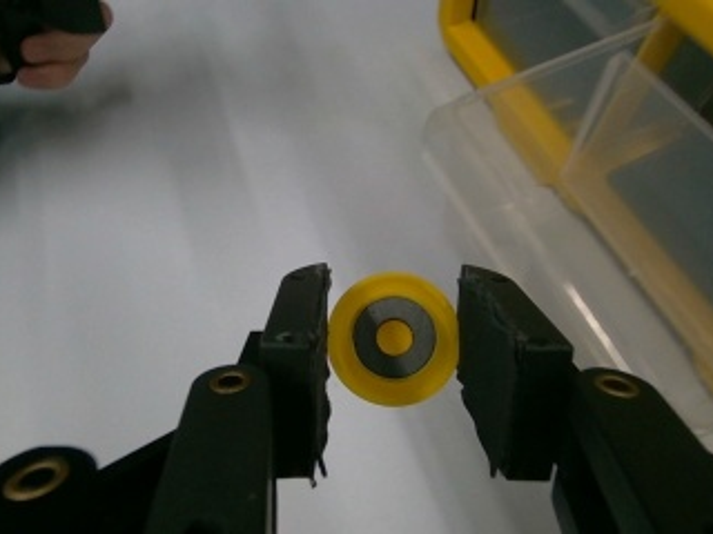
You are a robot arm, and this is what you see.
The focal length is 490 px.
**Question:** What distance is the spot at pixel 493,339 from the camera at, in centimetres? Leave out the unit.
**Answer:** 7.8

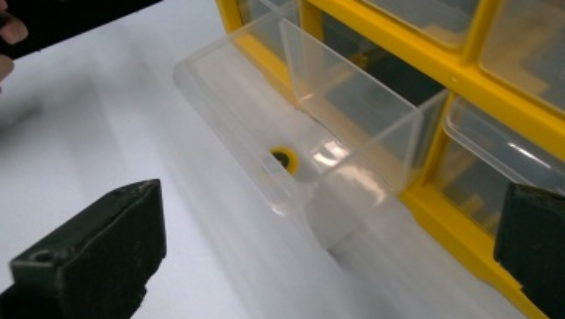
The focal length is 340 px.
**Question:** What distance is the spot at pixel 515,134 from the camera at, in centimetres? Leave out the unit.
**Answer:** 13.5

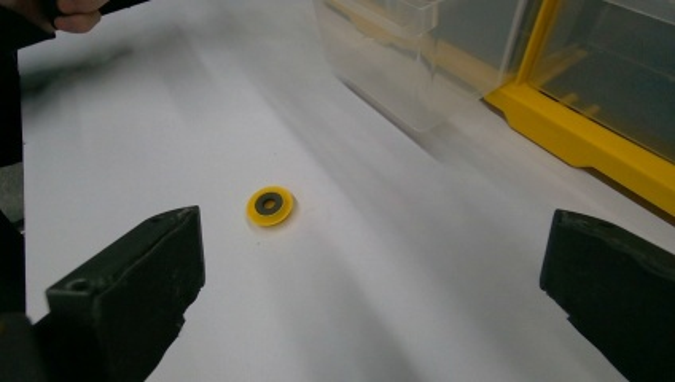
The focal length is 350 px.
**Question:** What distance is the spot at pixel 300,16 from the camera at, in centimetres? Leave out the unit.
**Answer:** 37.5

